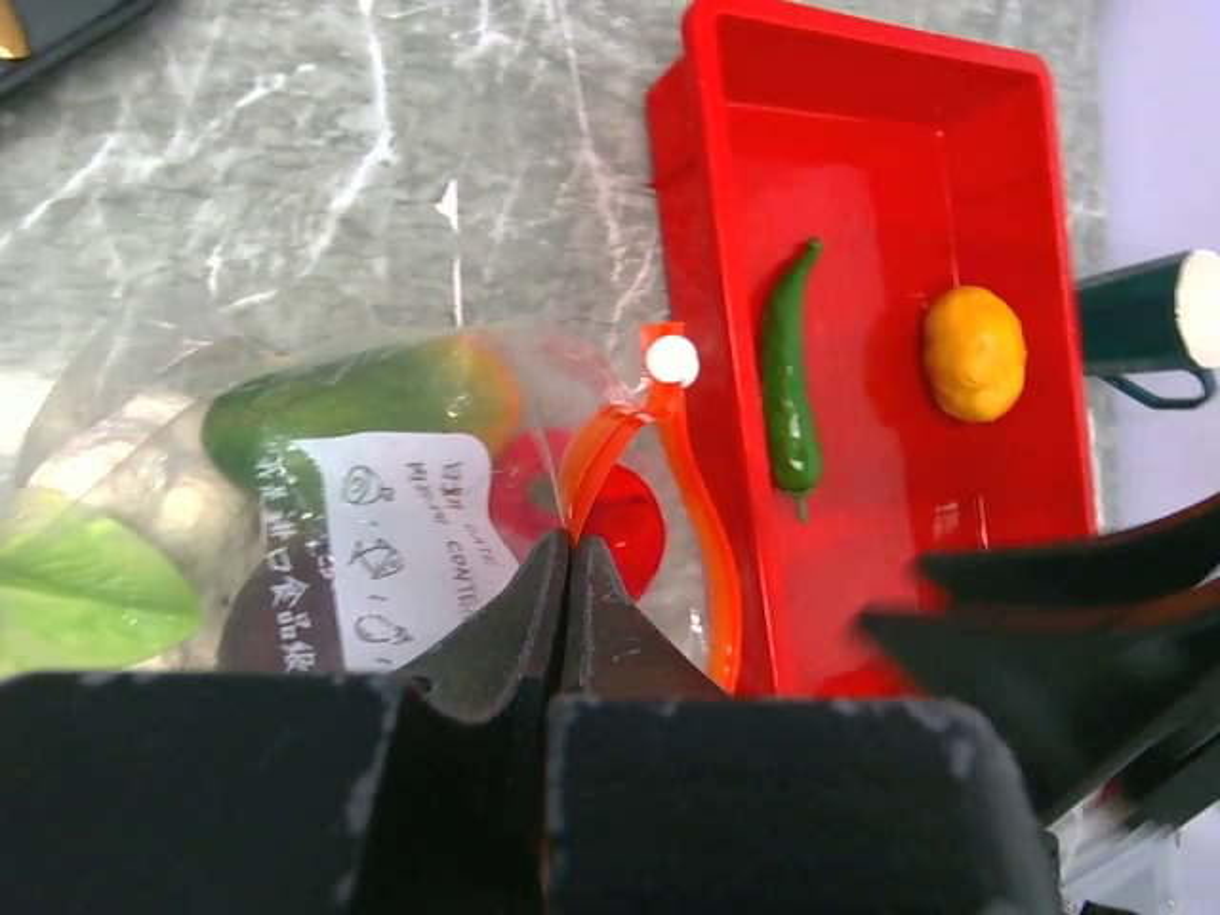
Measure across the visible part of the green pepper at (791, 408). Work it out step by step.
Actual size ≈ 13.8 cm
Edge pixels: (790, 266), (792, 494)
Size in the image = √((792 - 790)² + (494 - 266)²) = 228 px
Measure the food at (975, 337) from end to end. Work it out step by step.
Actual size ≈ 9.1 cm
Edge pixels: (975, 286), (975, 422)
Size in the image = 422 - 286 = 136 px
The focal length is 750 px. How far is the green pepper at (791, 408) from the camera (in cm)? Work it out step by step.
Distance = focal length × actual size / size in the image = 750 × 13.8 / 228 = 45.4 cm
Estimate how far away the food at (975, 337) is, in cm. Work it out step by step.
Distance = focal length × actual size / size in the image = 750 × 9.1 / 136 = 50.2 cm
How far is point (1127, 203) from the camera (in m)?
0.68
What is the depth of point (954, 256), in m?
0.54
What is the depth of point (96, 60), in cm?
30.2
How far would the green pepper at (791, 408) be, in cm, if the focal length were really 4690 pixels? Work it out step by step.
Distance = focal length × actual size / size in the image = 4690 × 13.8 / 228 = 283.9 cm
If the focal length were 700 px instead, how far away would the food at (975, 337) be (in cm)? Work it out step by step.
Distance = focal length × actual size / size in the image = 700 × 9.1 / 136 = 46.8 cm
